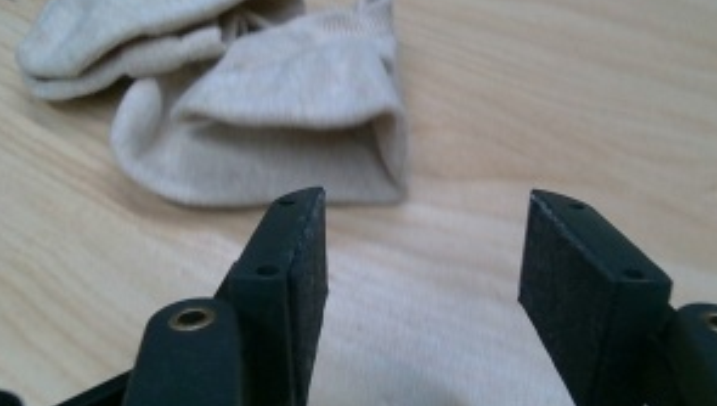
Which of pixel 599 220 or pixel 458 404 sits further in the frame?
pixel 458 404

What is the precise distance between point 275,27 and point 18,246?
0.348 ft

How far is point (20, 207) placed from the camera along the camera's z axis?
16.4 centimetres

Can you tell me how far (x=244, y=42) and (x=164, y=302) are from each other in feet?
0.30

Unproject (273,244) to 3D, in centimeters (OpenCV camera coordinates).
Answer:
(-1.3, 0.7, 8.3)

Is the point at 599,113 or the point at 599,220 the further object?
the point at 599,113

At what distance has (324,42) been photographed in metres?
0.18

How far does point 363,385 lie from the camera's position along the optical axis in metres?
0.13

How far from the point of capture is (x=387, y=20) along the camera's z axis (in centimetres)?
20.0

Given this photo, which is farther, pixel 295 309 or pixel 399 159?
pixel 399 159

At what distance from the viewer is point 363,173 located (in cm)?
16.9

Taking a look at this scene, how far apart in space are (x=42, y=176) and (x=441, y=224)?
12.6 centimetres

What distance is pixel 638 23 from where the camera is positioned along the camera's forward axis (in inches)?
8.99

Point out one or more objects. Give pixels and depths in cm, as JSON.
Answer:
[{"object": "socks", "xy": [258, 115], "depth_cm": 15.3}]

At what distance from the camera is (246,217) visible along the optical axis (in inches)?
6.35

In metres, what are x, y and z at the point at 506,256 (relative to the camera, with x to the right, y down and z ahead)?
(0.044, 0.016, 0.153)

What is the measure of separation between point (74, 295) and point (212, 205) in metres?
0.04

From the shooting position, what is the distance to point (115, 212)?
0.532ft
